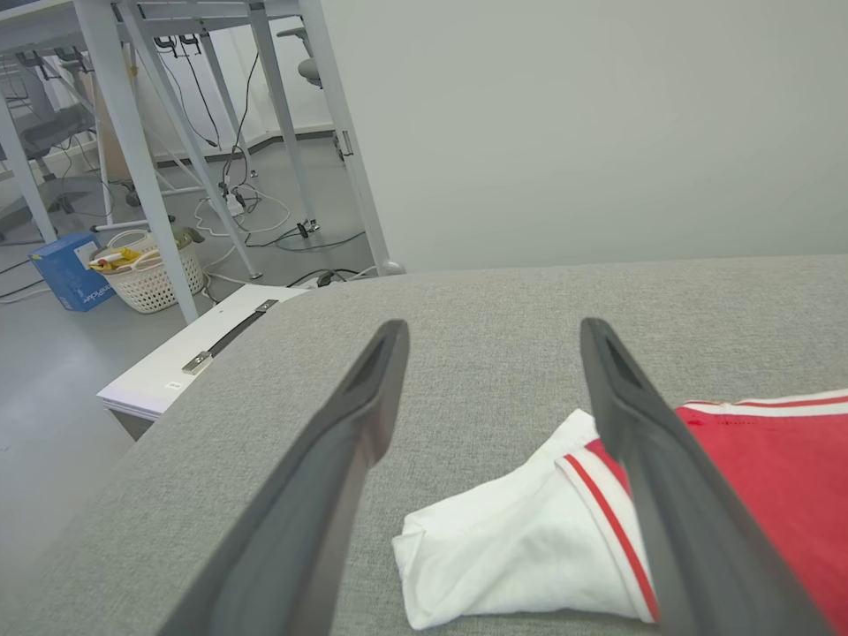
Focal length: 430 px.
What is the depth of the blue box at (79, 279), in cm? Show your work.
Real size ≈ 22.0 cm
Opposite edges: (59, 239), (93, 307)
Size in the image = √((93 - 59)² + (307 - 239)²) = 76 px
Distance = focal length × real size / size in the image = 430 × 22.0 / 76 = 124.5 cm
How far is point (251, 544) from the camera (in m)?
0.056
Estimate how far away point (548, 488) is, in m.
0.189
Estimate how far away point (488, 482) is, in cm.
22.2
